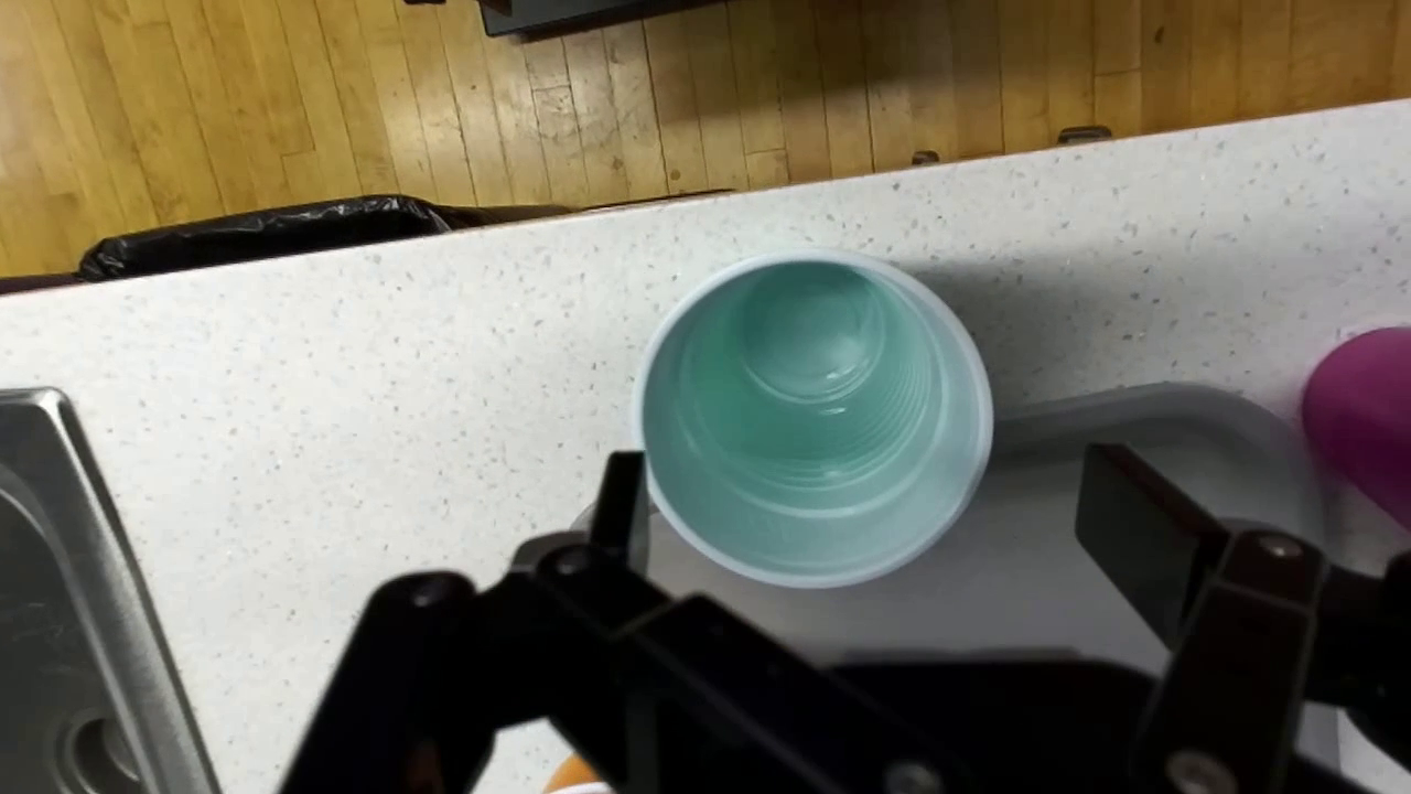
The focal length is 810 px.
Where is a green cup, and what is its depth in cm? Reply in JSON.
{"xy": [816, 411], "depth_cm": 30.9}
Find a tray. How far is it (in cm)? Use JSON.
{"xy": [1006, 591], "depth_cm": 33.8}
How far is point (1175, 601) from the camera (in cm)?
12.9
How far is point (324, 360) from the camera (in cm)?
35.1
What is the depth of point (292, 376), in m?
0.35
